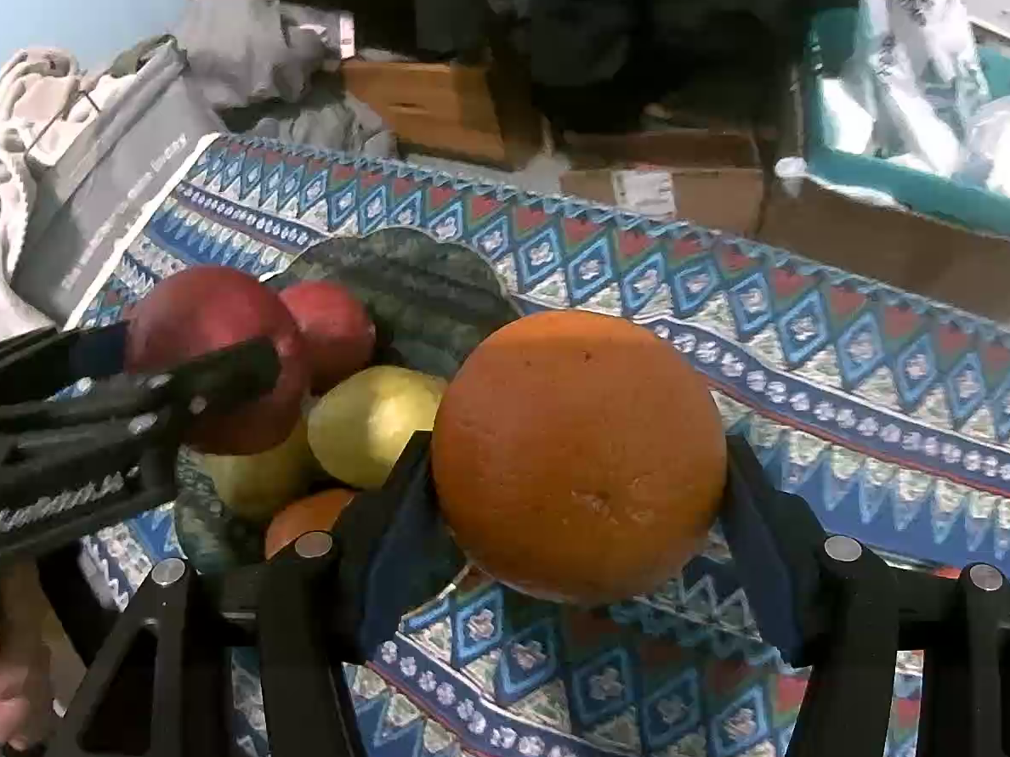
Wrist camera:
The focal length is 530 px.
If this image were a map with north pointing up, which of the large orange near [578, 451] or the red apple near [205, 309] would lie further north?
the red apple

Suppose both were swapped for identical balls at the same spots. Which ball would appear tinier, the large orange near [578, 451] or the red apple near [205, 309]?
the red apple

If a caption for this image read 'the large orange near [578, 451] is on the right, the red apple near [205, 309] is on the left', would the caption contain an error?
no

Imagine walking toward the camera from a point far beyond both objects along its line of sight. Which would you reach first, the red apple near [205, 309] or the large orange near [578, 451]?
the red apple

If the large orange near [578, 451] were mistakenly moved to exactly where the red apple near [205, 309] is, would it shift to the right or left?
left

